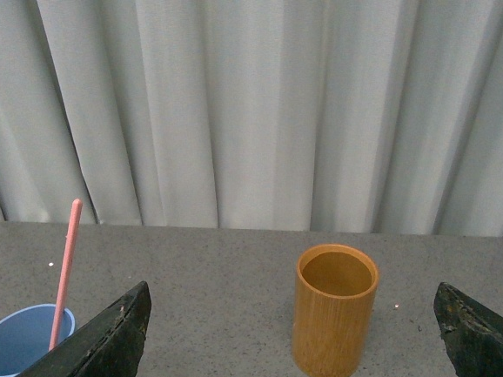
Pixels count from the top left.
the salmon-pink chopstick left/right of gripper	left
